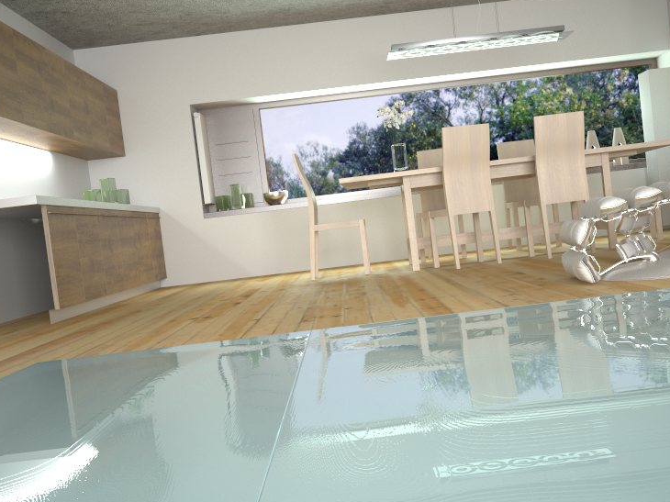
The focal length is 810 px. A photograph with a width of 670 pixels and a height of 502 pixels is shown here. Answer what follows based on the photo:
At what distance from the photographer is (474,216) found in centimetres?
632

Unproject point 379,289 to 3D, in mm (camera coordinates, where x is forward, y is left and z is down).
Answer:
(4854, -267, 231)

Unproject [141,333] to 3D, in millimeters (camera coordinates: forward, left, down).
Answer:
(3934, 928, 398)

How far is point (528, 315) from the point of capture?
2945 millimetres

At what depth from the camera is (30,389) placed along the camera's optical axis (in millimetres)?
2601

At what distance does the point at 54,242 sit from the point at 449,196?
271 cm

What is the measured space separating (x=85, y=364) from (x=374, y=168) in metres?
5.89

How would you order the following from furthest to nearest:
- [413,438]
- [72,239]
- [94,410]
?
[72,239] > [94,410] > [413,438]

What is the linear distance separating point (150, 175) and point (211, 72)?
121cm

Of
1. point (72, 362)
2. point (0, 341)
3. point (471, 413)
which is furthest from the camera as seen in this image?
point (0, 341)

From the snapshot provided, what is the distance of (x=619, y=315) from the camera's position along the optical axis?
268 cm

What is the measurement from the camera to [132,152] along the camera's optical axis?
27.0ft

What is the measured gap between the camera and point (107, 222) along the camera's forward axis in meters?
6.43

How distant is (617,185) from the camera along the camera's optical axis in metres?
8.18

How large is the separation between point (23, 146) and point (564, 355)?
18.3 ft

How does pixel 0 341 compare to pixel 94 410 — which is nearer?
pixel 94 410

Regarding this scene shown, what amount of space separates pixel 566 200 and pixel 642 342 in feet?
12.5

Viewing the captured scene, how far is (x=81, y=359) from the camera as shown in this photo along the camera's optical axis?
10.6 ft

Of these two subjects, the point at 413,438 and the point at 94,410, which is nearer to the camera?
the point at 413,438

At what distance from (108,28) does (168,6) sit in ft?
2.66

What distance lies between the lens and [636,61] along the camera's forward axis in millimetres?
8531

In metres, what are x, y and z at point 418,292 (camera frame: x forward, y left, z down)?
(4.37, -0.45, 0.22)

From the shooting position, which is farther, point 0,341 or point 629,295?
point 0,341
